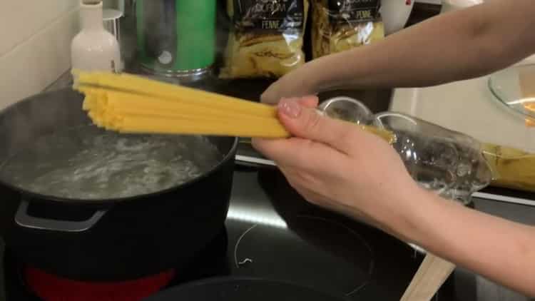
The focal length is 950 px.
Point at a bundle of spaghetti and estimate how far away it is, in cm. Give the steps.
Location: (175, 108)
Edges: (75, 88), (392, 140)
Span in the image = √((392 - 75)² + (140 - 88)²) = 321 px
Real span ≈ 25.2 cm
Distance = focal length × real span / span in the image = 950 × 25.2 / 321 = 74.6 cm
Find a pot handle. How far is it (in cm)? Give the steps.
Location: (53, 223)
Edges: (15, 218), (95, 223)
Span in the image = √((95 - 15)² + (223 - 218)²) = 80 px
Real span ≈ 7.1 cm
Distance = focal length × real span / span in the image = 950 × 7.1 / 80 = 84.3 cm
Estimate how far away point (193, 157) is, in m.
1.041
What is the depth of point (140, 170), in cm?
100.9
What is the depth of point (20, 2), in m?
1.103
